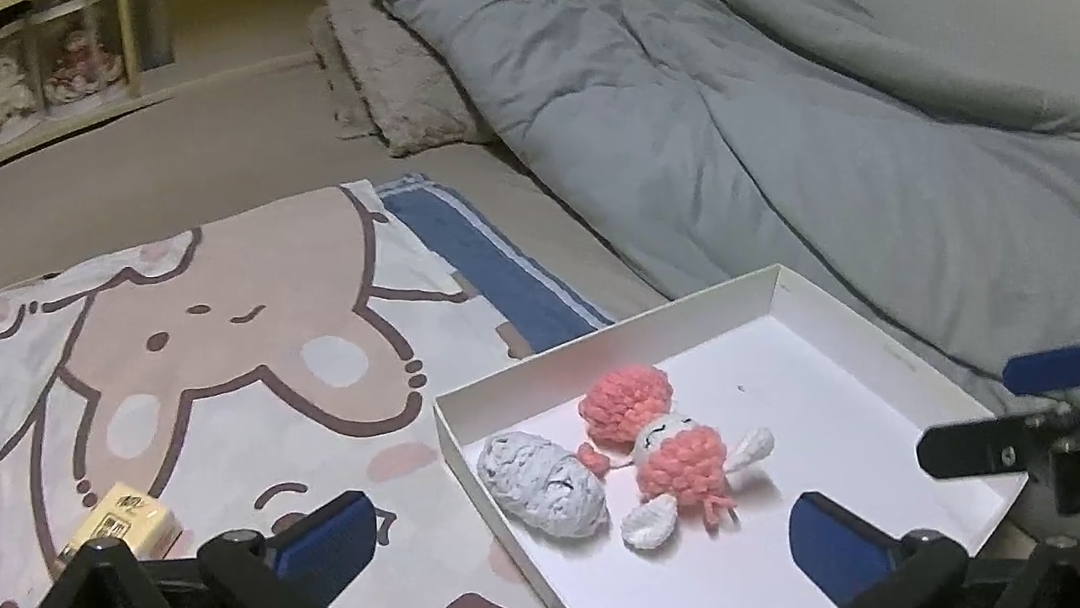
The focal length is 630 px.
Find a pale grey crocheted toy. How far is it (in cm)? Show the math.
Location: (543, 482)
Endpoints: (477, 454), (608, 517)
Size in pixels = sqrt((608 - 477)**2 + (517 - 454)**2) = 145 px
Real size ~ 8.3 cm
Distance from the camera = focal length * real size / size in pixels = 630 * 8.3 / 145 = 36.1 cm
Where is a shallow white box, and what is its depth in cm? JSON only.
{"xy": [837, 411], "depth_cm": 45.0}
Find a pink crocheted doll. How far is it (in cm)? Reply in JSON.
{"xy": [669, 445], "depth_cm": 34.8}
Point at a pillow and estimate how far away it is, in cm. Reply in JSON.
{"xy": [391, 74], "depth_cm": 78.2}
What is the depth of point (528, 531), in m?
0.356
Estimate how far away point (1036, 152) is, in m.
0.551
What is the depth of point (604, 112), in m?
0.656
